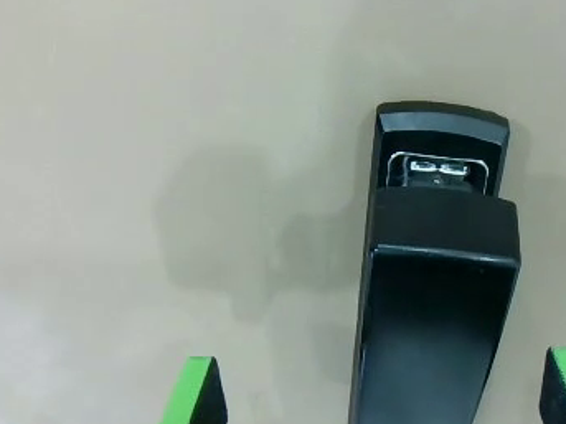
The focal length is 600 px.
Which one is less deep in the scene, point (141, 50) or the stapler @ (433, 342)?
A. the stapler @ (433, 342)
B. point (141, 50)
A
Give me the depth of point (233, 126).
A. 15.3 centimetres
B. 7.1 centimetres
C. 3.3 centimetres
A
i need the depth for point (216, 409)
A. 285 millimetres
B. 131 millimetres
B
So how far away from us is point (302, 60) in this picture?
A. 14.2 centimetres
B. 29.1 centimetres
A
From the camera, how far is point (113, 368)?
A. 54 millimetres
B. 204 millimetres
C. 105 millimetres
B
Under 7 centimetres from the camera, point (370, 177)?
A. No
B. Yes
A
